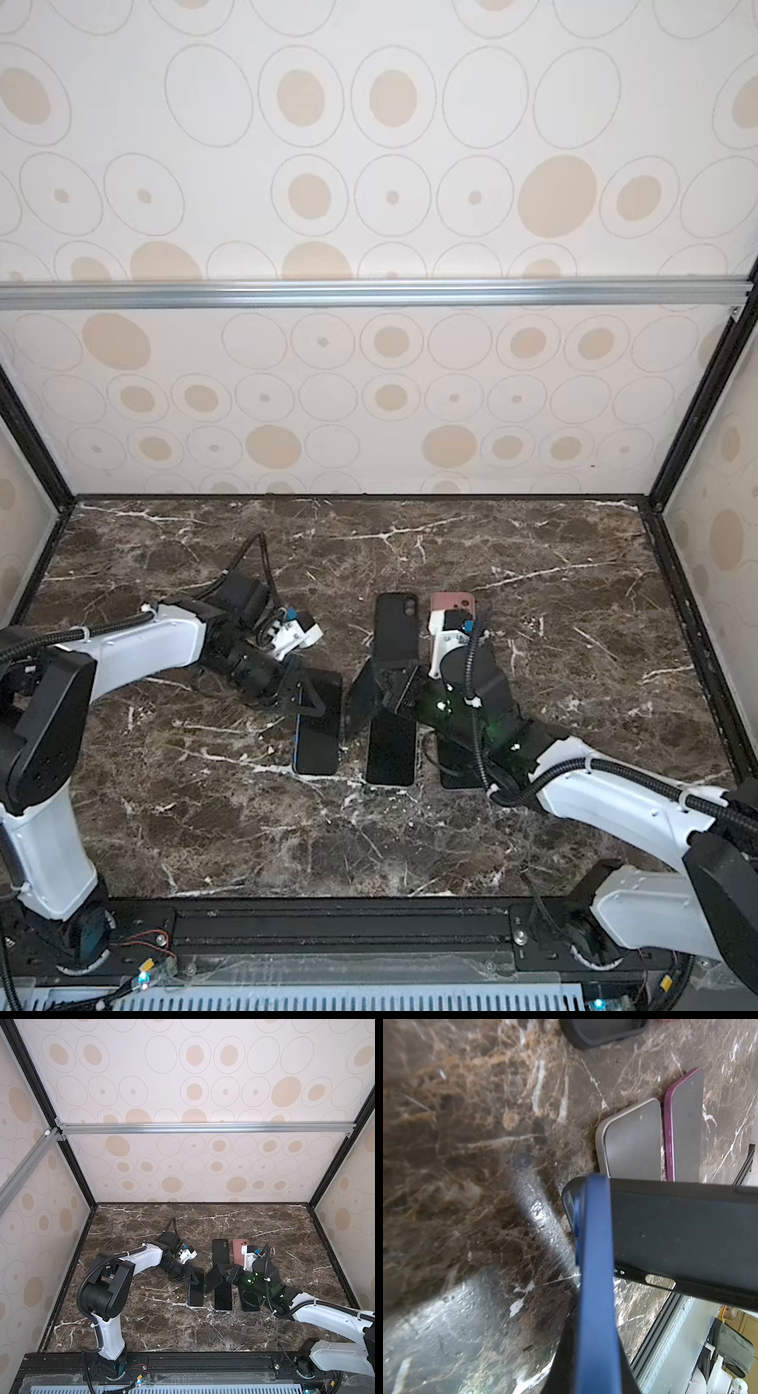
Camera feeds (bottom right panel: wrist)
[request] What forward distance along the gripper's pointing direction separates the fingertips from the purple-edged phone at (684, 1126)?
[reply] 15.8 cm
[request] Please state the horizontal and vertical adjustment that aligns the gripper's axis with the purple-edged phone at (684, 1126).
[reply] right 9.8 cm, up 6.1 cm
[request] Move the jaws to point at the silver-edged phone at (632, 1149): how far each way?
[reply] right 3.4 cm, up 5.4 cm
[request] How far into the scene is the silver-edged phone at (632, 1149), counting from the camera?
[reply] 15.4 cm
